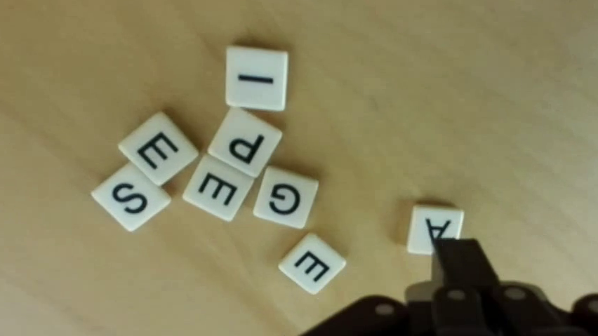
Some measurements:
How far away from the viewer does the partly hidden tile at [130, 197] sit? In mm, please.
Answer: 174 mm.
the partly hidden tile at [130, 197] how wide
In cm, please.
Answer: 1.8 cm.
